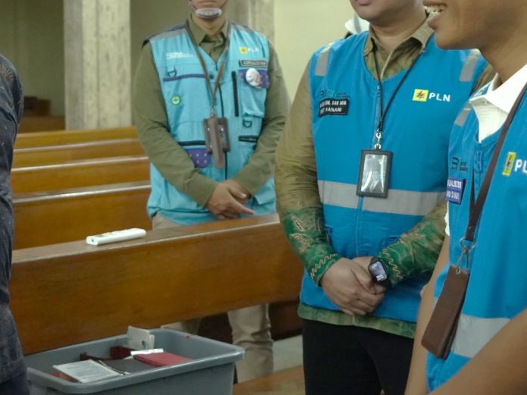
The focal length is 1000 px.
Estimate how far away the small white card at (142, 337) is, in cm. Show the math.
Opposite edges: (126, 337), (154, 337)
Physical size across the line of sight ≈ 7.4 cm
Size in pixels = 154 - 126 = 28 px
Depth = focal length × physical size / size in pixels = 1000 × 7.4 / 28 = 264.3 cm
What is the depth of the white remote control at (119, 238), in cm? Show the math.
Opposite edges: (85, 242), (146, 231)
Physical size across the line of sight ≈ 18.8 cm
Size in pixels = √((146 - 85)² + (242 - 231)²) = 62 px
Depth = focal length × physical size / size in pixels = 1000 × 18.8 / 62 = 303.2 cm
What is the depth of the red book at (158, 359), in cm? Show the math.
Opposite edges: (132, 355), (191, 360)
Physical size across the line of sight ≈ 14.9 cm
Size in pixels = √((191 - 132)² + (360 - 355)²) = 59 px
Depth = focal length × physical size / size in pixels = 1000 × 14.9 / 59 = 252.5 cm
